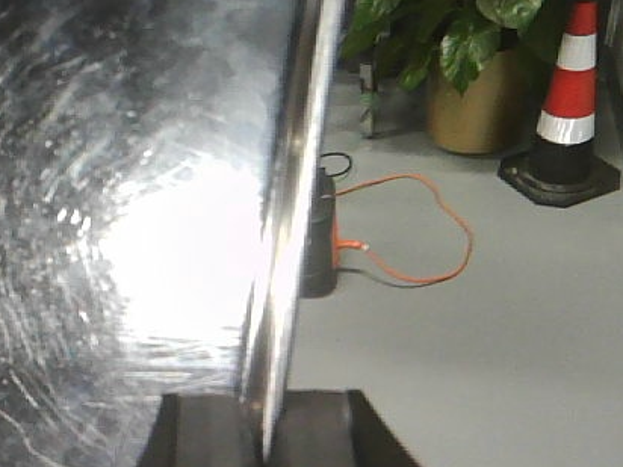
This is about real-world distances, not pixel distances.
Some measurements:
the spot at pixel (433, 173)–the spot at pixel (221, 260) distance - 199cm
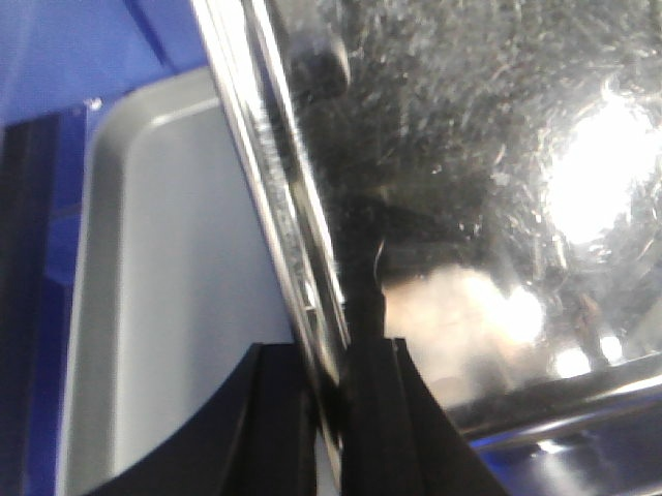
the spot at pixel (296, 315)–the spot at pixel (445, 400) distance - 5cm
